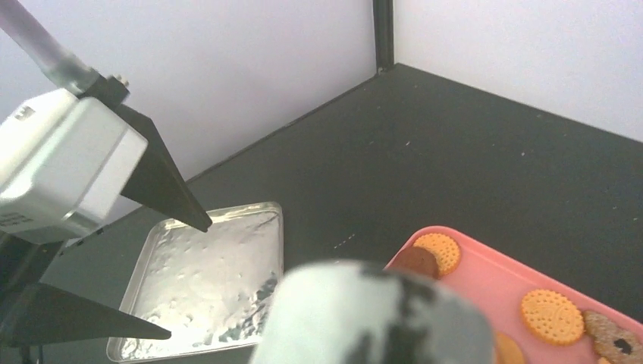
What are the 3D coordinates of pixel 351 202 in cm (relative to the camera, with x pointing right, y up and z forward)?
(4.4, -2.6, 43.2)

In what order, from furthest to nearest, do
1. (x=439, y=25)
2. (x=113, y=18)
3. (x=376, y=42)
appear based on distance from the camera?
(x=376, y=42), (x=439, y=25), (x=113, y=18)

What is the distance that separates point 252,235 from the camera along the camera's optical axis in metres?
0.417

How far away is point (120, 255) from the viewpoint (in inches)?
17.13

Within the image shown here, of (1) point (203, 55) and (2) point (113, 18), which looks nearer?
(2) point (113, 18)

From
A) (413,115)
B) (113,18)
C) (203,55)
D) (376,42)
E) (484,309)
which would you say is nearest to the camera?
(484,309)

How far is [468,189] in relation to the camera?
41.3 cm

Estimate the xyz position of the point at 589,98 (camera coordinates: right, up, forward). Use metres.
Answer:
(0.394, 0.122, 0.470)

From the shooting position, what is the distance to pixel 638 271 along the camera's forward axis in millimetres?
306

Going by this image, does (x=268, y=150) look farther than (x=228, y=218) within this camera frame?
Yes

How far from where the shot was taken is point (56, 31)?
15.61 inches

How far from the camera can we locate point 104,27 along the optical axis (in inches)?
16.58

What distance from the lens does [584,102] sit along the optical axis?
0.478 metres

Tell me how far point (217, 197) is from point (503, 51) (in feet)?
1.677

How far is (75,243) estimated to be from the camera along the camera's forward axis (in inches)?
18.56

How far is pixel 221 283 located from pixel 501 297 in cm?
29.0

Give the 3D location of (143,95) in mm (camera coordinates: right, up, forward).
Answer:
(-261, 132, 489)

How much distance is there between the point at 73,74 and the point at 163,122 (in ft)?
1.470

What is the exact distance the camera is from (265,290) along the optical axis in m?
0.355

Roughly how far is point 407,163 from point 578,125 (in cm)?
25.0

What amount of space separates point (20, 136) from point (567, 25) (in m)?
0.586

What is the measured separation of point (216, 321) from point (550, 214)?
38.5 centimetres

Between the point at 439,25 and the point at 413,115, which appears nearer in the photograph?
the point at 413,115
